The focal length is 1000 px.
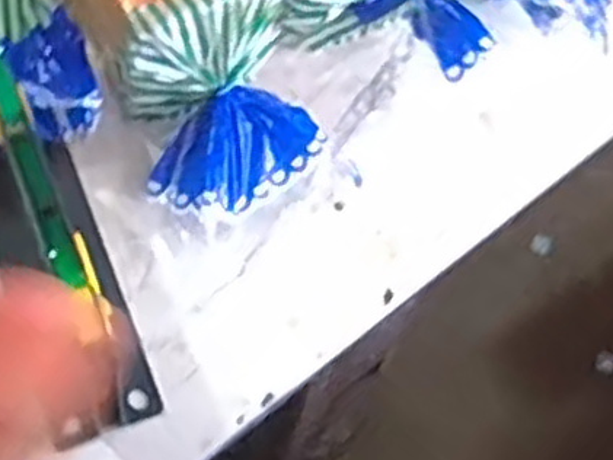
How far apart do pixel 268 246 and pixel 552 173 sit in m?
0.232

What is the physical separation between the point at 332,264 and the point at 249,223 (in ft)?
0.209

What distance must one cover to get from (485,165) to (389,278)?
120 mm

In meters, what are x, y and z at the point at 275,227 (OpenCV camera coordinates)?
(-0.022, -0.001, 0.696)

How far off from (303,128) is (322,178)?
0.040 m

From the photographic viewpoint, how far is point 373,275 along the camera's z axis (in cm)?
69.9

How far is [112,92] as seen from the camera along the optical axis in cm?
72.6

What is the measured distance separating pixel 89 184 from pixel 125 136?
5.1cm

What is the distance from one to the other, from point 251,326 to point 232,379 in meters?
0.039

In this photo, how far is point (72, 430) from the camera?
0.608 meters

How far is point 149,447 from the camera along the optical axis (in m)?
0.618

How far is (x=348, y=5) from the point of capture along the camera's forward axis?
2.370 feet

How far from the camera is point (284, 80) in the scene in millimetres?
749

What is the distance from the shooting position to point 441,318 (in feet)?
4.698

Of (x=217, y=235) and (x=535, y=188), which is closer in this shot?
(x=217, y=235)

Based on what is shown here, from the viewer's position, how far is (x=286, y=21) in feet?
2.322

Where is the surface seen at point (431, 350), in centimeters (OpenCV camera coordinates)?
(17.7, 17.3, 144.1)

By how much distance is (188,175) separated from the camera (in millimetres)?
676

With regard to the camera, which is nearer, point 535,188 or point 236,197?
point 236,197

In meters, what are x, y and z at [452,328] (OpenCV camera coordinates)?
(0.204, 0.140, 1.429)
